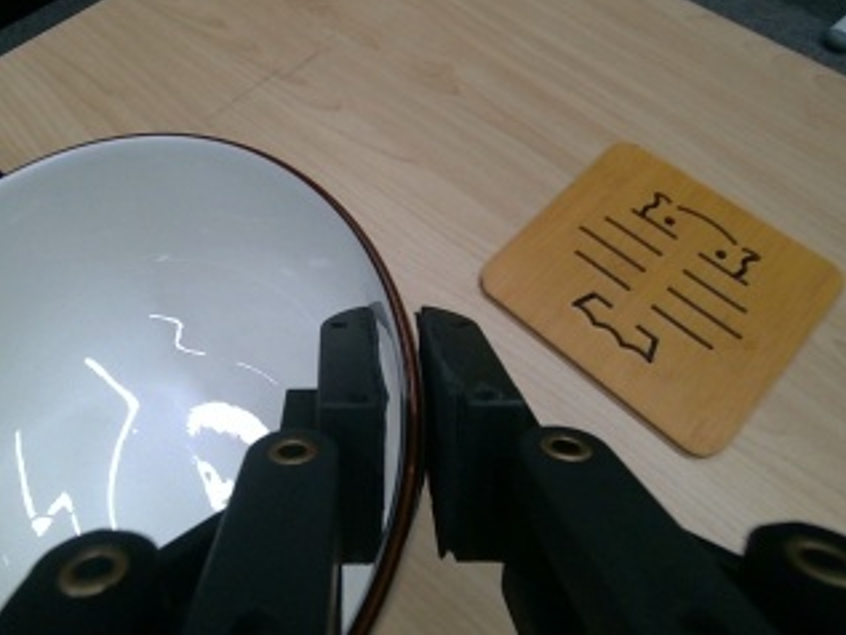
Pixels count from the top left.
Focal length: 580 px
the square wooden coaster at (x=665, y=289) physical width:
13.9 cm
